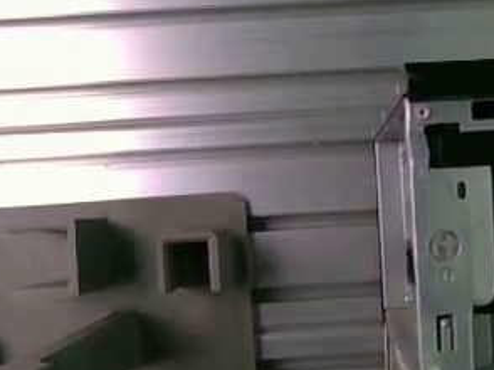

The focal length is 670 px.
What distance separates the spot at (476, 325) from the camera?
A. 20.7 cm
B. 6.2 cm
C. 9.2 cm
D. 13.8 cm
A
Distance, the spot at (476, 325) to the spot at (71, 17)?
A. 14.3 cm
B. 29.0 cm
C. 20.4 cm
B
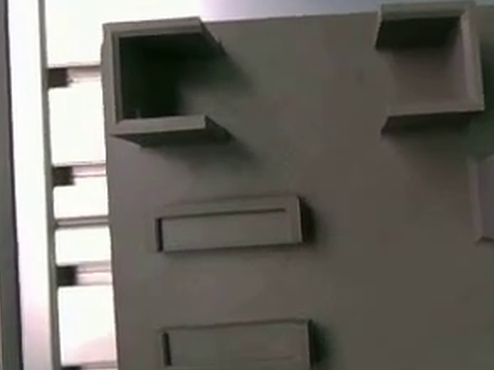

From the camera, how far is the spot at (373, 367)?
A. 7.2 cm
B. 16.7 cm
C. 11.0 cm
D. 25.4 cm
D
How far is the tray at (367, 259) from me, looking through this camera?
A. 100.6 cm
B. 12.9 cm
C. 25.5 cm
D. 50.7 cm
C
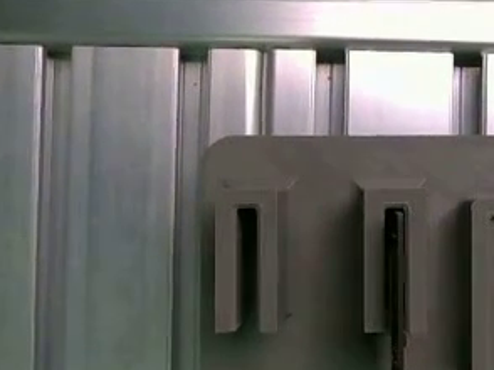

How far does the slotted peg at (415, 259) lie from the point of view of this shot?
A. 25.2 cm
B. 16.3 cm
B
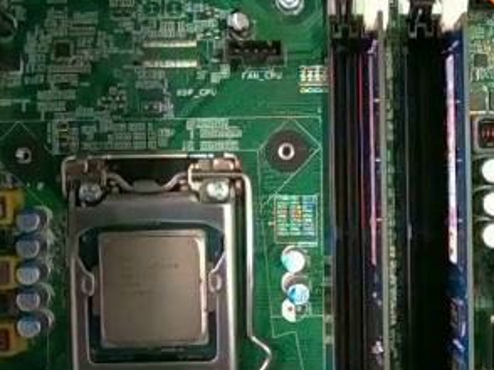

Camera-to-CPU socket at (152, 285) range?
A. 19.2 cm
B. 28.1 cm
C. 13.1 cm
A
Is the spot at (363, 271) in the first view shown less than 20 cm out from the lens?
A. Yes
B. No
B
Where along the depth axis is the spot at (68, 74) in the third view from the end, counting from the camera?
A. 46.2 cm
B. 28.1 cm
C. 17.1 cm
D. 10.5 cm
B
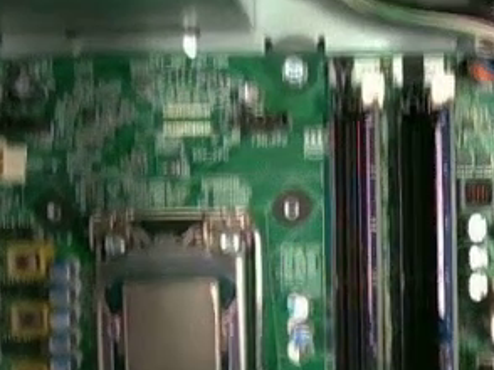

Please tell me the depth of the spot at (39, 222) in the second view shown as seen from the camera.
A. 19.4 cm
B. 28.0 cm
B
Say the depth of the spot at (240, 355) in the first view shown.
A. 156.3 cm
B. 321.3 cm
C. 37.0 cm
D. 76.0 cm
C
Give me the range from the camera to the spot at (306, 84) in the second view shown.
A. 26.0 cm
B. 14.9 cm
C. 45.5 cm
A
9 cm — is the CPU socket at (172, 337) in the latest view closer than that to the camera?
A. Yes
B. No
B
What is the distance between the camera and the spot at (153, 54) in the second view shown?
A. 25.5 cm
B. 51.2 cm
A
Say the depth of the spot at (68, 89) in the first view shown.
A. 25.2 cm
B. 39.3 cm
B
